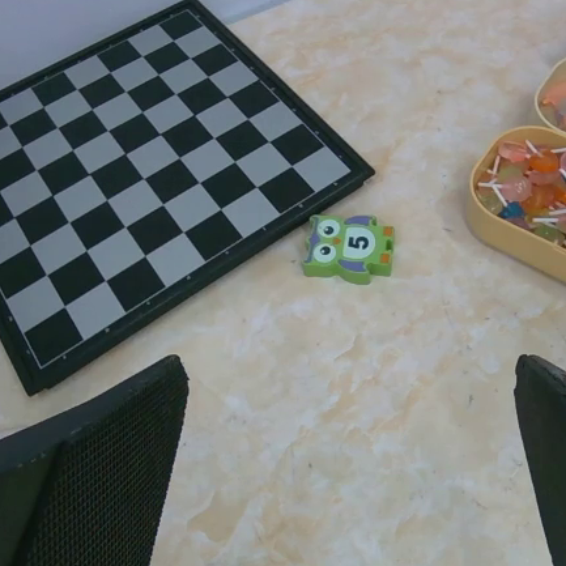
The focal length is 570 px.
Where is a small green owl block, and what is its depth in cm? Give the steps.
Pixel: (350, 245)
Opposite edges: (307, 241), (392, 254)
Size in pixels = √((392 − 307)² + (254 − 241)²) = 86 px
Actual size ≈ 6.8 cm
Depth = focal length × actual size ÷ size in pixels = 570 × 6.8 ÷ 86 = 45.1 cm
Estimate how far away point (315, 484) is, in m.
0.381
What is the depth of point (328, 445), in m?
0.393
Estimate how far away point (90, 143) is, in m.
0.509
